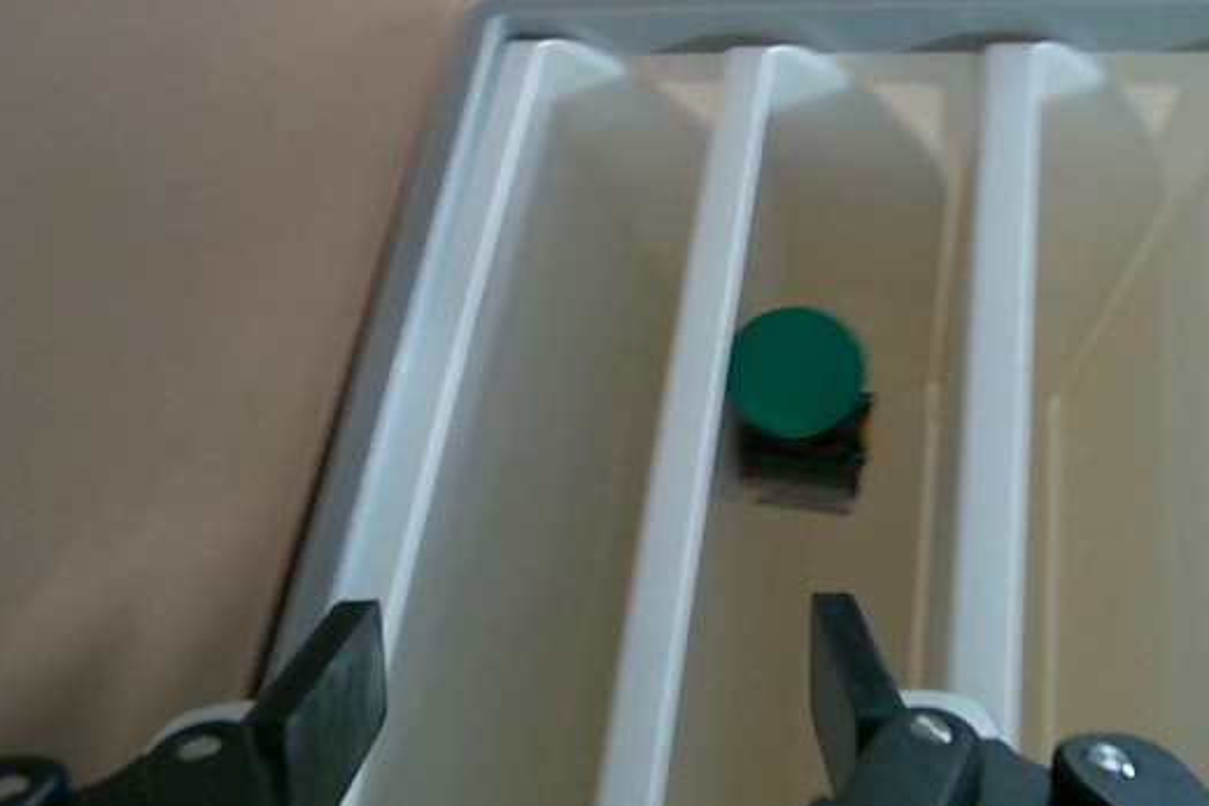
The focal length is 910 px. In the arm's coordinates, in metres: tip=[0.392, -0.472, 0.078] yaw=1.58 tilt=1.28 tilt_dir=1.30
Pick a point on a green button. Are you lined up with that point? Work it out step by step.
Green button: pixel (797, 362)
Going straight down, the gripper lands at: (216, 551)
Gap right in the image ≈ 0.105 m
Gap up in the image ≈ 0.010 m
Image right, in the arm's axes = (cos(yaw), sin(yaw)) = (cos(1.58), sin(1.58)) = (-0.009, 1.000)
Image up, in the arm's axes = (-sin(yaw), cos(yaw)) = (-1.000, -0.009)
Move = gap right · image right + gap up · image up = 0.105 · (-0.009, 1.000) + 0.010 · (-1.000, -0.009) = (-0.011, 0.105) m
New position = tip + move = (0.392, -0.472) + (-0.011, 0.105) = (0.381, -0.367) m
Distance to move = √((-0.011)² + 0.105²) = 0.106 m
Lined up (within 0.02 m)? 0.106 ≥ 0.02, so no
